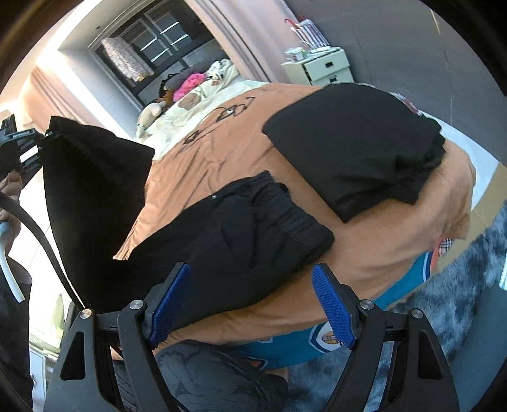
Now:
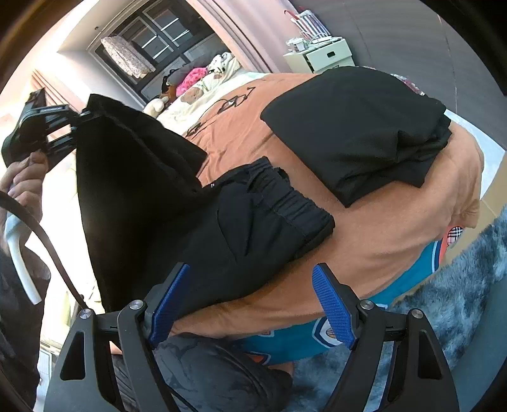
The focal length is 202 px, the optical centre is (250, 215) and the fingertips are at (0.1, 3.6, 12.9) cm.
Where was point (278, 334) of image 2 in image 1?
[277, 340]
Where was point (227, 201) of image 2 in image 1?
[231, 214]
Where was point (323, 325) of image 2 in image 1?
[319, 331]
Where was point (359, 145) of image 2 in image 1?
[359, 166]
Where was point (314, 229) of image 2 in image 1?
[315, 244]
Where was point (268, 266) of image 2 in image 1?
[272, 277]
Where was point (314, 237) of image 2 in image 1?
[315, 251]
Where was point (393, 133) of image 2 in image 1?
[391, 156]
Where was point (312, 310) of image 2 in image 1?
[311, 317]
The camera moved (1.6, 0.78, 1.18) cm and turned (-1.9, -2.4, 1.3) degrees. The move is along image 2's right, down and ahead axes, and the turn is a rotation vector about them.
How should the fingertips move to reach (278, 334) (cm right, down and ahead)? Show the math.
Same point in image 1: (277, 340)
Lens distortion: large, but it mostly cancels out here
Without the rotation = (277, 340) rotated by (1.9, 2.4, -1.3) degrees = (288, 331)
Shift in x = 288 - 278 = 10 px
Pixels from centre = 288 - 250 = 38 px
Depth = (focal length * move right - pixels from centre * move ahead) / shift = (202 * 1.6 - 38 * 1.18) / 10 = (323.2 - 44.84) / 10 = 278.36 / 10 = 27.8 cm
Right of the camera ~ 4.4 cm
Down from the camera ~ 18.8 cm
Offset = (right, down, depth) - fingertips = (4.4, 18.8, 27.8) - (0.1, 3.6, 12.9) = (4.3, 15.2, 14.9) cm
Between the fingers? no
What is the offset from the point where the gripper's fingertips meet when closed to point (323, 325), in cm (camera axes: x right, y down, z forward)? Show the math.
Same point in image 1: (319, 331)
Lens distortion: too large to triangulate
Depth ~ 25.4 cm
Right of the camera ~ 10.8 cm
Down from the camera ~ 16.4 cm
Offset = (right, down, depth) - fingertips = (10.8, 16.4, 25.4) - (0.1, 3.6, 12.9) = (10.7, 12.8, 12.5) cm
Between the fingers? no
